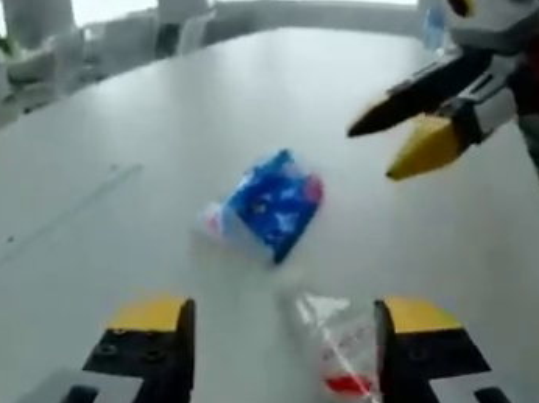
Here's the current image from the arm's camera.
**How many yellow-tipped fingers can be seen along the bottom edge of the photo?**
There are two yellow-tipped fingers along the bottom edge.

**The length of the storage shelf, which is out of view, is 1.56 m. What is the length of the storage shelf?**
1.56 m

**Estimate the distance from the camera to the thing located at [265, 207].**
33.8 cm

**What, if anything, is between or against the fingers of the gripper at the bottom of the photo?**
A clear, crinkled plastic wrapper with a red patch is between the fingers, against the right one.

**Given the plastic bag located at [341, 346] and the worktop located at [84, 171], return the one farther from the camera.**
the worktop

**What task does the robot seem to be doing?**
It seems to be picking up crumpled plastic packaging from a white table.

